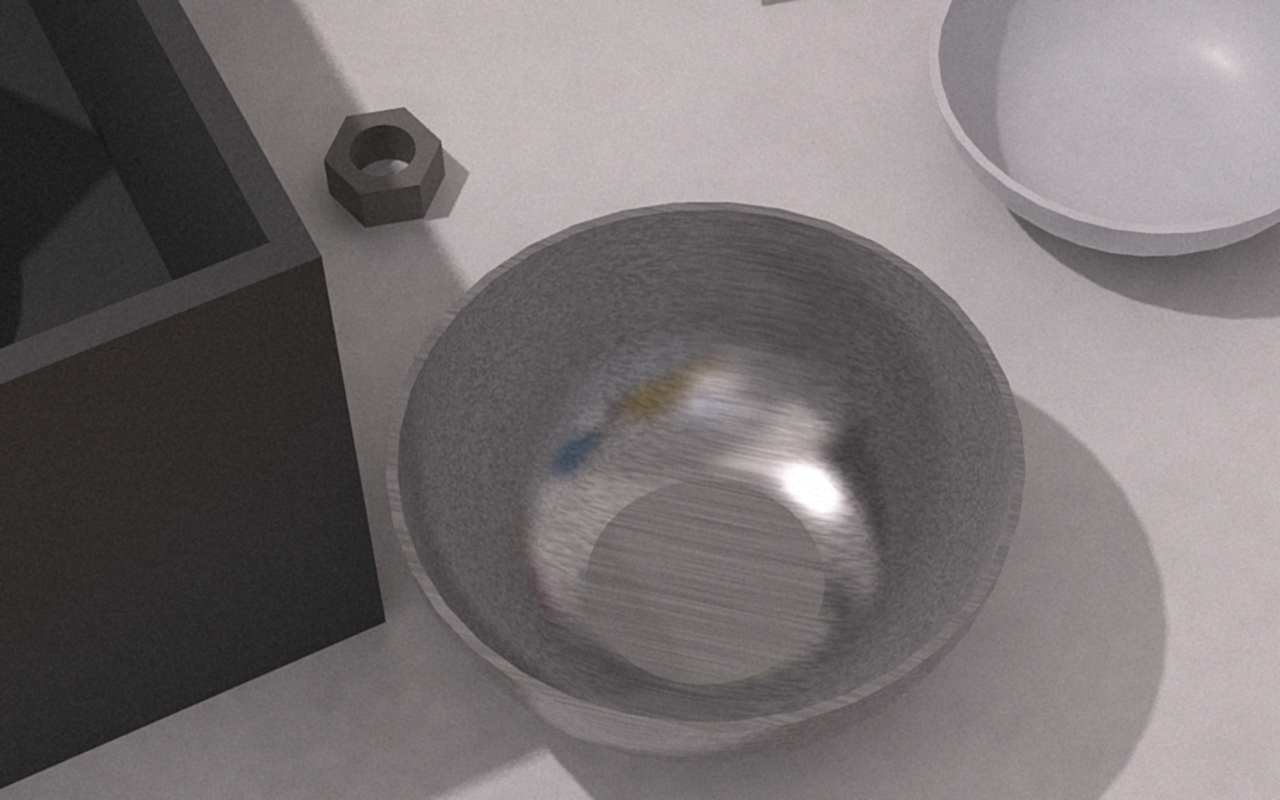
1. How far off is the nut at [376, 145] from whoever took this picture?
roughly 0.930 m
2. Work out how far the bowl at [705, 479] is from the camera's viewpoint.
roughly 0.860 m
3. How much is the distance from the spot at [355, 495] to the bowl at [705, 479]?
roughly 0.122 m
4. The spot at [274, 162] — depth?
roughly 0.937 m
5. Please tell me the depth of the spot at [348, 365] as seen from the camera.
roughly 0.891 m
